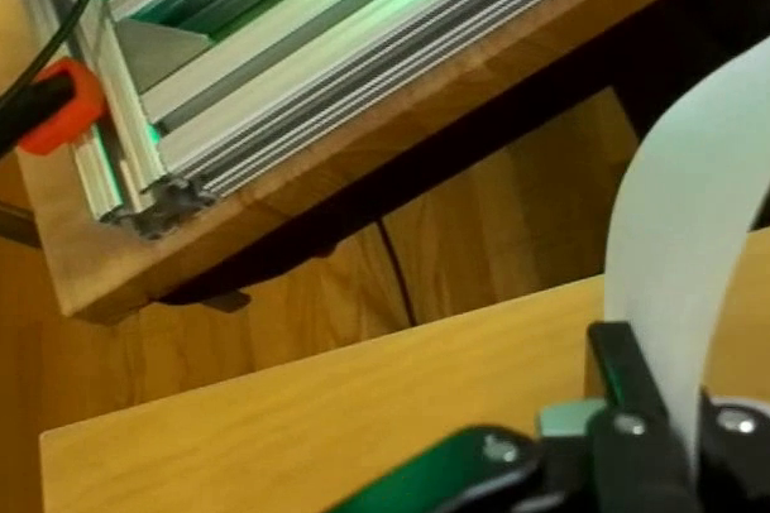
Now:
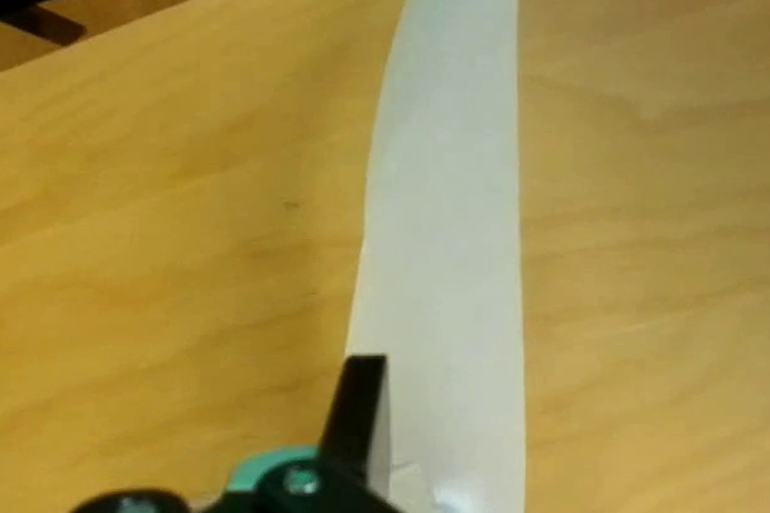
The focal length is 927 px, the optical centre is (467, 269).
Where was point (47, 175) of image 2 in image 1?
[229, 495]
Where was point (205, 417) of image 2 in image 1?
out of view
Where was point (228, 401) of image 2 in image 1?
out of view
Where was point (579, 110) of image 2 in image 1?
out of view
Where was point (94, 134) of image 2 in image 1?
[278, 458]
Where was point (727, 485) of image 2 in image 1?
out of view
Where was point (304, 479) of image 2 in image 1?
on the gripper
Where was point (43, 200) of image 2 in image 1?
out of view
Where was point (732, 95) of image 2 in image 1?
out of view
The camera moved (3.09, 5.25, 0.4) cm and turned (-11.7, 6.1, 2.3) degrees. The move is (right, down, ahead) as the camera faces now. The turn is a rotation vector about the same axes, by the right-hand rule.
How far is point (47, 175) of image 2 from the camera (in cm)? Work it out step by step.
Match in image 1: (229, 495)
Lens distortion: small
Without the rotation = (229, 495) rotated by (11.7, -6.1, -2.3) degrees = (135, 317)
Disparity in y = 317 - 175 = 142 px
Pixels from centre = 317 - 269 = 48 px
Depth = (focal length * move down - pixels from centre * move ahead) / disparity = (927 * 5.25 - 48 * 0.4) / 142 = (4866.75 - 19.2) / 142 = 4847.55 / 142 = 34.1 cm
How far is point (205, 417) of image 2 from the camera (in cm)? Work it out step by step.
Match in image 1: out of view, so can't triangulate
Depth ~ 31.9 cm
